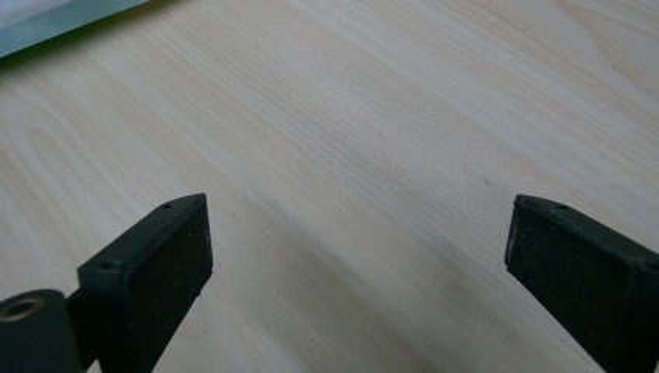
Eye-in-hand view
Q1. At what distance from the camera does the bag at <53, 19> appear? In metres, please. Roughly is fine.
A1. 0.15 m

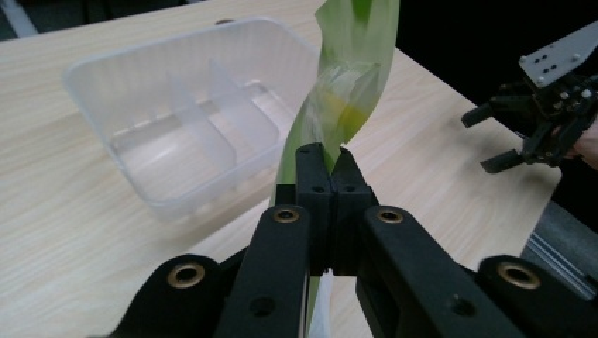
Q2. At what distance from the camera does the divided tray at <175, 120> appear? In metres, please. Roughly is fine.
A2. 0.36 m

